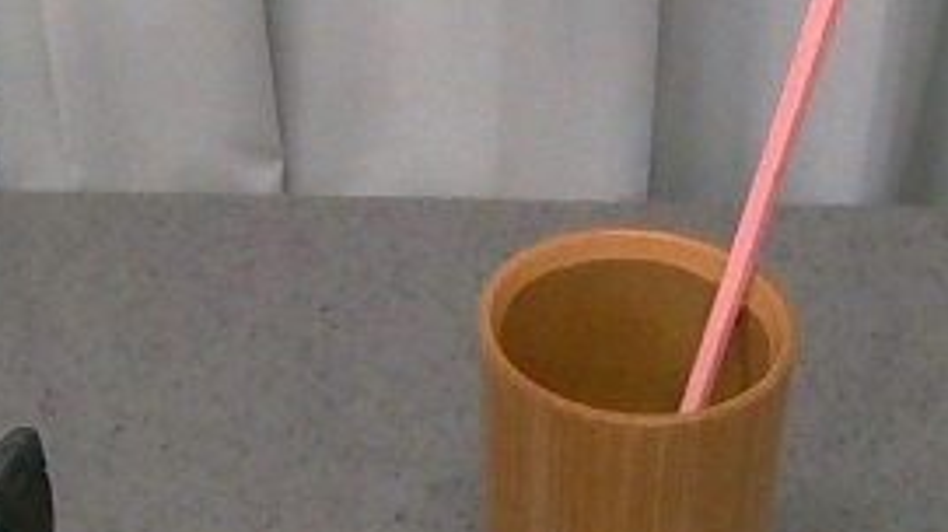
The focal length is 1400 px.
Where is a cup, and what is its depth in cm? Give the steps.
Location: (631, 512)
Opposite edges: (487, 493), (771, 493)
Apparent size = 771 - 487 = 284 px
True size ~ 7.4 cm
Depth = focal length * true size / apparent size = 1400 * 7.4 / 284 = 36.5 cm
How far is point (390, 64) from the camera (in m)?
0.636
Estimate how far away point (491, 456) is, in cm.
37.5
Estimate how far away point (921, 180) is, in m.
0.704
